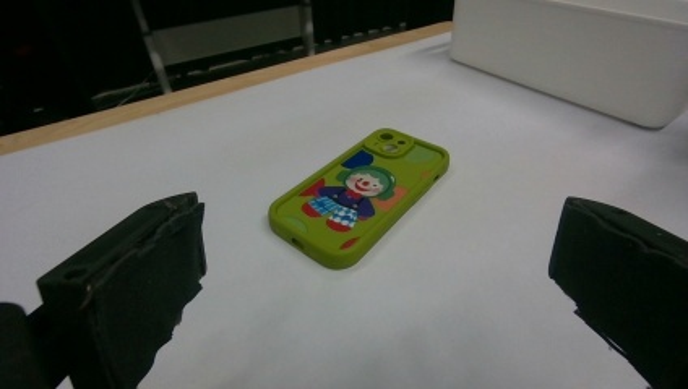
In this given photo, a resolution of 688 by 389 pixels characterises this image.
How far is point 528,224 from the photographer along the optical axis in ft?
0.812

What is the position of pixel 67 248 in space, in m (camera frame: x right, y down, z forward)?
(-0.188, 0.037, 0.237)

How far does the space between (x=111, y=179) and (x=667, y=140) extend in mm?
501

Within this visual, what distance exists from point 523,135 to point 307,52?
5.642 ft

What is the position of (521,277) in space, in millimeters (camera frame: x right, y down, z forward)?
(108, 50, 213)

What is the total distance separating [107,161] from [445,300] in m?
0.309

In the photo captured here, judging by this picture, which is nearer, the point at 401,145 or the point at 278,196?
the point at 278,196

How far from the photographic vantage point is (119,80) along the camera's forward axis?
5.583ft

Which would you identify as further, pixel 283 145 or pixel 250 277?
pixel 283 145

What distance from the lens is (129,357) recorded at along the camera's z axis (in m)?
0.066

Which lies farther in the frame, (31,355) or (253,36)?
(253,36)

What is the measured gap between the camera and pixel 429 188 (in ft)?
0.905

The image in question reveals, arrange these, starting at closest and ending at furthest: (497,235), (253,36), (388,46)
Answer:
(497,235), (388,46), (253,36)

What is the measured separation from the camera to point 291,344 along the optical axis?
18.4 centimetres

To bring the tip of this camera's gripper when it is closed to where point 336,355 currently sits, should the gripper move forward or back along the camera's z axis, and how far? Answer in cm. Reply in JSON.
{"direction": "forward", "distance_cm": 6.6}

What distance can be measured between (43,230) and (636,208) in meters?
0.433

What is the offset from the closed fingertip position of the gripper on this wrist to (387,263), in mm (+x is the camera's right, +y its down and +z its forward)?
(17, 36, 110)

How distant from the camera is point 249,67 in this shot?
6.817ft

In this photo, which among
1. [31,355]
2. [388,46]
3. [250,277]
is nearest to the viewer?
[31,355]

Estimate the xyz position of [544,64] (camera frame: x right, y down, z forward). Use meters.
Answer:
(0.221, -0.145, 0.386)

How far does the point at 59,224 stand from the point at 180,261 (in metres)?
0.243

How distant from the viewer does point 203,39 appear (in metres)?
1.587

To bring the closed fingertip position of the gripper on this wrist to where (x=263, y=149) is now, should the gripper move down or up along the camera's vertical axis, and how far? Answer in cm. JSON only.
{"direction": "up", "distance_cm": 4.9}

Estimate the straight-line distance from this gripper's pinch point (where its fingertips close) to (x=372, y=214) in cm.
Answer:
13.0

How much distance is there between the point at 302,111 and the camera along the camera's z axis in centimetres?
38.5

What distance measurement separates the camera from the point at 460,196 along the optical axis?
0.271 metres

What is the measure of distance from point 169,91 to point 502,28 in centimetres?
155.6
